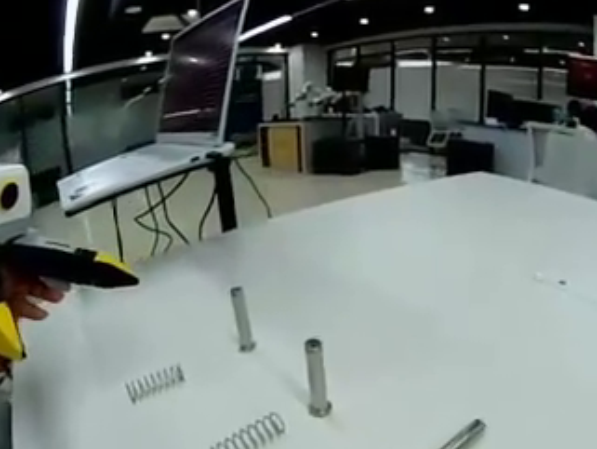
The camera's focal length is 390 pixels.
> is point 49,373 more distant from the lens than point 147,421
A) No B) Yes
B
> which one is more distant point 590,233 or point 255,88
A) point 255,88 B) point 590,233
A
> What's the distance to point 207,420 from the camera position?
A) 56.4 centimeters B) 25.9 centimeters
B
> Camera-to-point 142,366 range?
A) 63.7 centimeters B) 33.3 centimeters C) 17.4 centimeters D) 121.6 centimeters
B
> Judge whether point 333,170 lies more than 200 centimeters away from the camera.
A) No B) Yes
B
